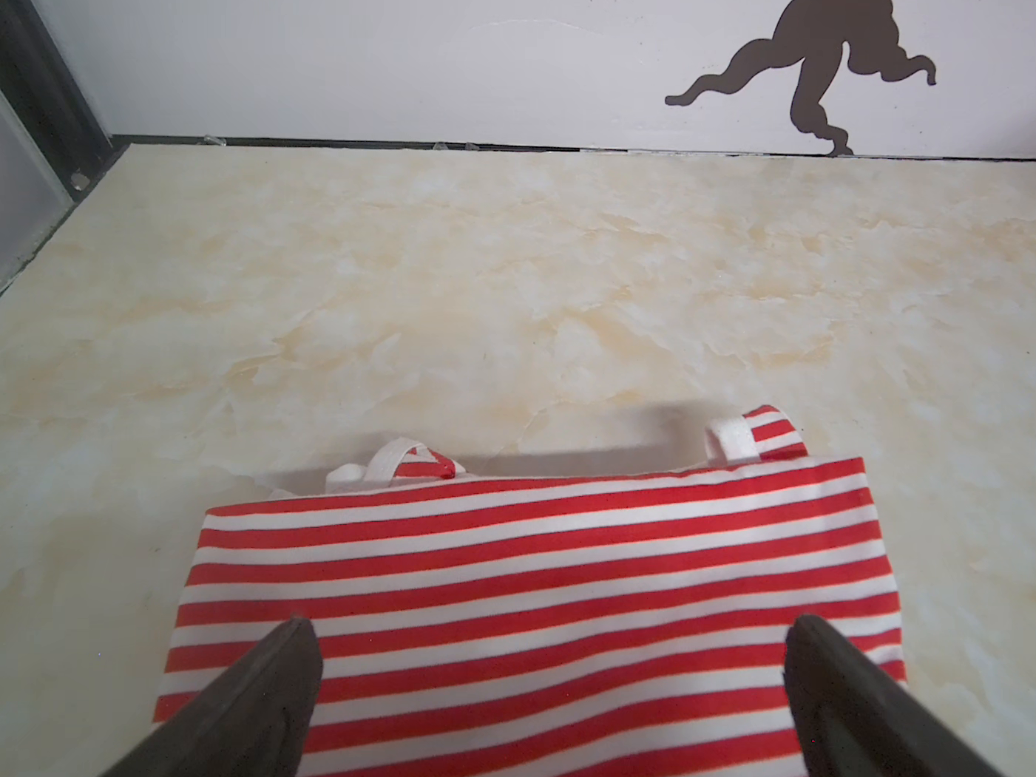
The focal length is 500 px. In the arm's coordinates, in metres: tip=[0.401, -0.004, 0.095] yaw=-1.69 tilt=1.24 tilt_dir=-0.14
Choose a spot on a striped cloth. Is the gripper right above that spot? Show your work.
Striped cloth: pixel (550, 625)
Going straight down, the gripper lands at: (523, 732)
Offset right in the image ≈ 0.008 m
Offset up in the image ≈ 0.025 m
Image right, in the arm's axes = (cos(yaw), sin(yaw)) = (cos(-1.69), sin(-1.69)) = (-0.119, -0.993)
Image up, in the arm's axes = (-sin(yaw), cos(yaw)) = (0.993, -0.119)
Move = offset right · image right + offset up · image up = 0.008 · (-0.119, -0.993) + 0.025 · (0.993, -0.119) = (0.024, -0.011) m
Target = tip + move = (0.401, -0.004) + (0.024, -0.011) = (0.425, -0.015) m
Distance to move = √(0.024² + (-0.011)²) = 0.026 m
Lined up (within 0.02 m)? 0.026 ≥ 0.02, so no
